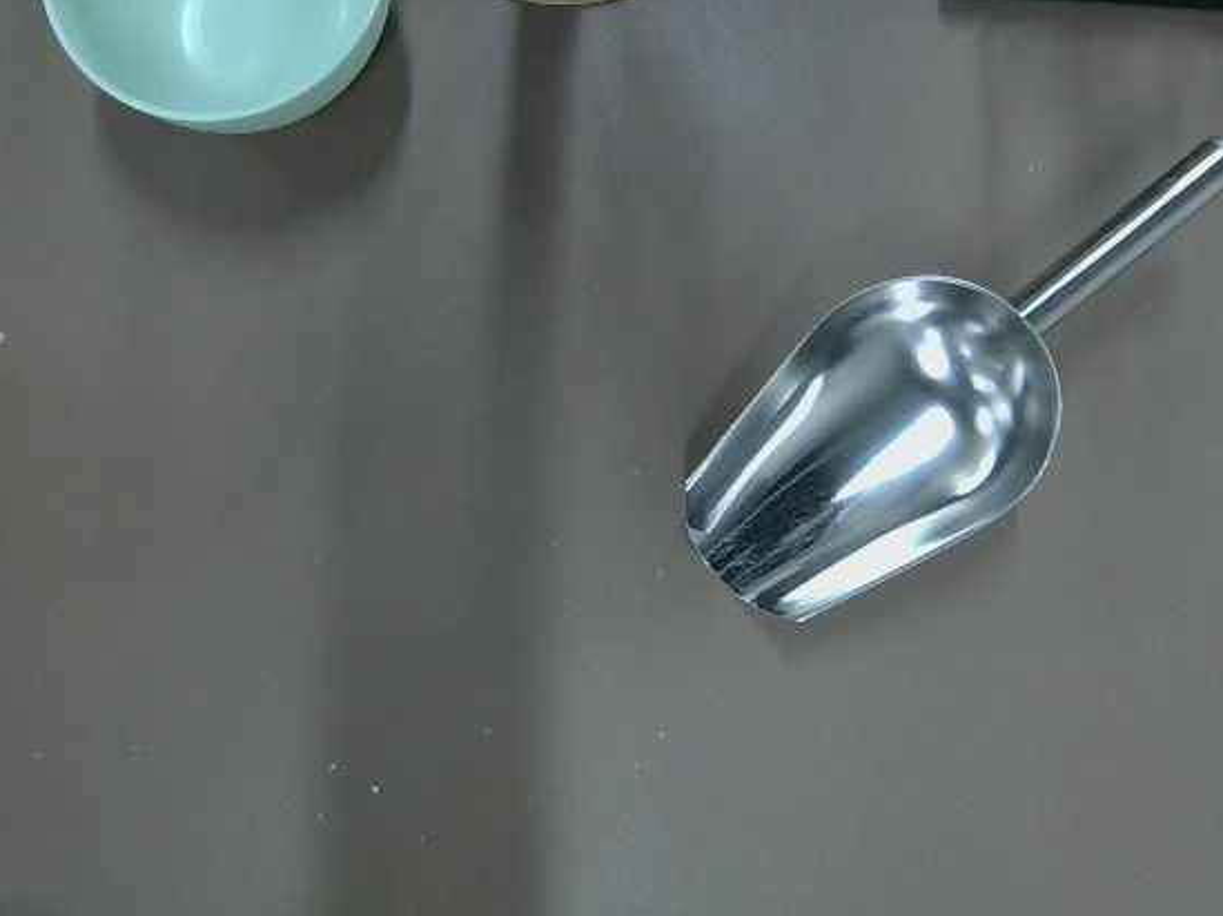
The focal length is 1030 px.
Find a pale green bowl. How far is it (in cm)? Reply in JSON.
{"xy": [217, 10], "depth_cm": 43.2}
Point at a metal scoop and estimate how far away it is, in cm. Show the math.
Pixel: (878, 444)
Endpoints: (925, 274), (1040, 475)
Span in pixels = √((1040 - 925)² + (475 - 274)²) = 232 px
True span ≈ 8.4 cm
Distance from the camera = focal length × true span / span in pixels = 1030 × 8.4 / 232 = 37.3 cm
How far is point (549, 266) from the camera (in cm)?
42.6
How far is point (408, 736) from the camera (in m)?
0.41
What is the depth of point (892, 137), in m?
0.42
